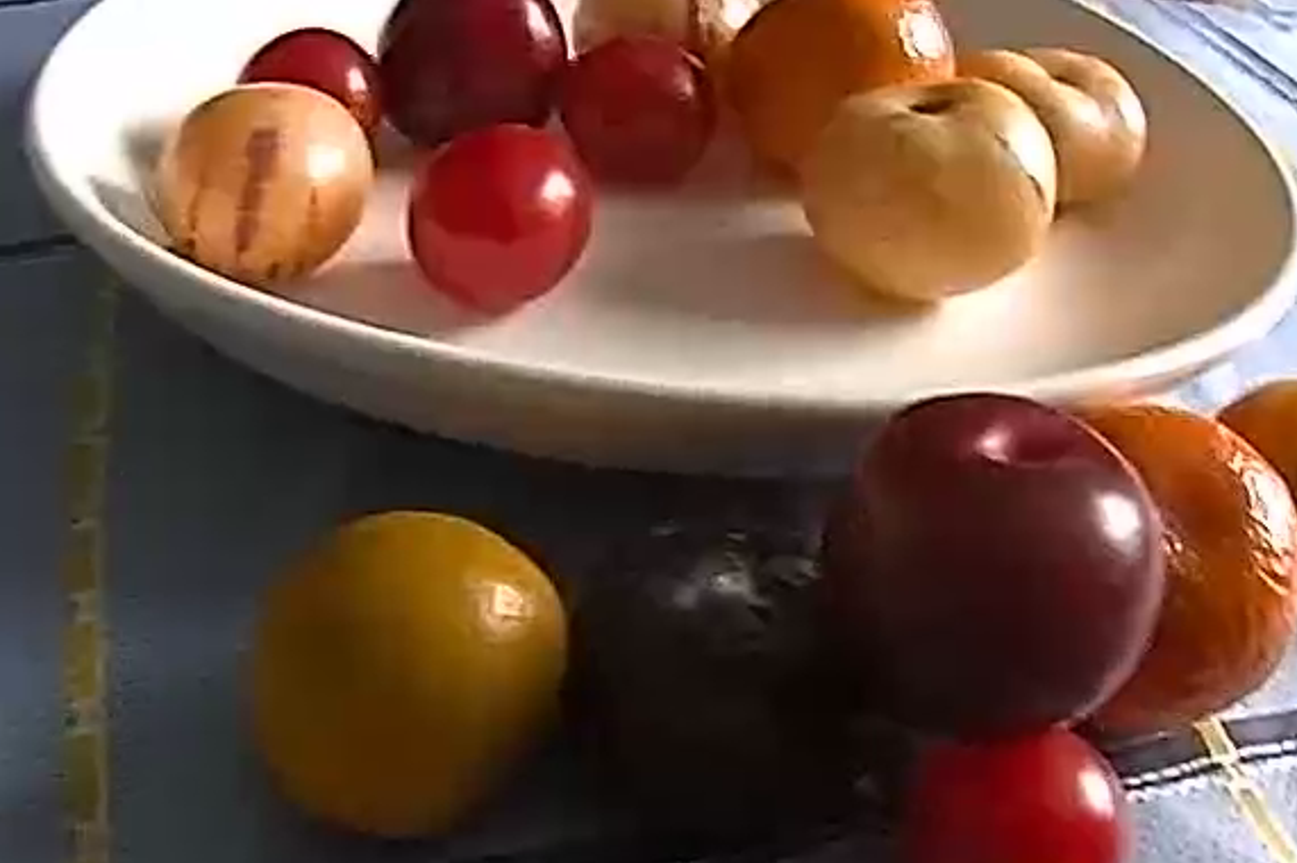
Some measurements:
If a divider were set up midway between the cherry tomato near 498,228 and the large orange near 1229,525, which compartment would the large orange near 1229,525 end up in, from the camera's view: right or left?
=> right
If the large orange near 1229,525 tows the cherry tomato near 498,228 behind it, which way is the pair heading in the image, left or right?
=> right
